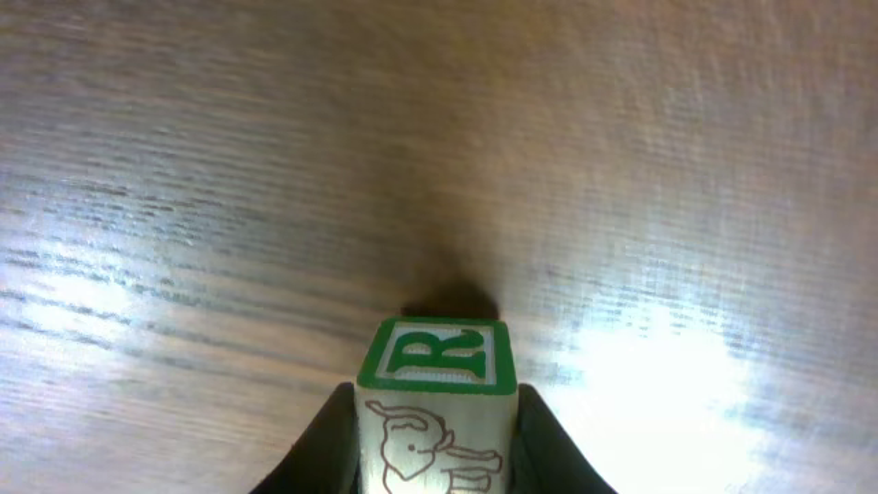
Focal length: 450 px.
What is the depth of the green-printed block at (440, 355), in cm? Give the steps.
Physical size ≈ 2.9 cm
Edge pixels: (368, 352), (511, 358)
Size in the image = √((511 − 368)² + (358 − 352)²) = 143 px
Distance = focal length × physical size / size in the image = 450 × 2.9 / 143 = 9.1 cm
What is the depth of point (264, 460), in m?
0.13
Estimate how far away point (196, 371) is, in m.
0.12
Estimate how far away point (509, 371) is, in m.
0.09
